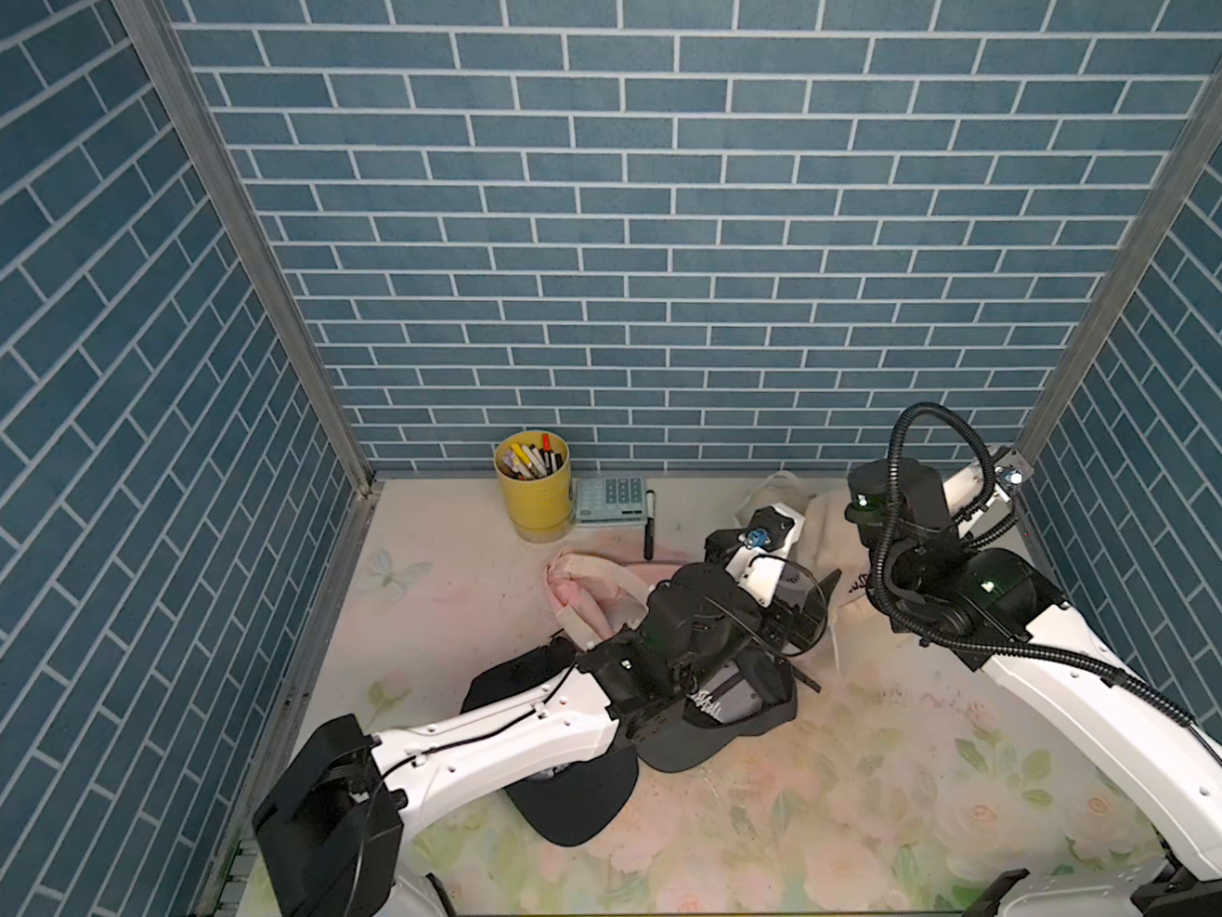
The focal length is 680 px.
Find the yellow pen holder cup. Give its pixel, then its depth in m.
(533, 466), 1.097 m
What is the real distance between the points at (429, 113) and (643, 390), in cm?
47.8
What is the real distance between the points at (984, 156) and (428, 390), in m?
0.864
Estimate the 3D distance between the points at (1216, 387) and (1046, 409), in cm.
32.1
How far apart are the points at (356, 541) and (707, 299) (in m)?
0.709
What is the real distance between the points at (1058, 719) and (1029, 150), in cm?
73.6
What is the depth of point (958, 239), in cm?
93.8
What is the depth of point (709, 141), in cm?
83.6
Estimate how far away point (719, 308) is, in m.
1.009
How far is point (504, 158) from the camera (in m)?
0.851
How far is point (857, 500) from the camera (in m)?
0.540
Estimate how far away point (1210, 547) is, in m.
0.826
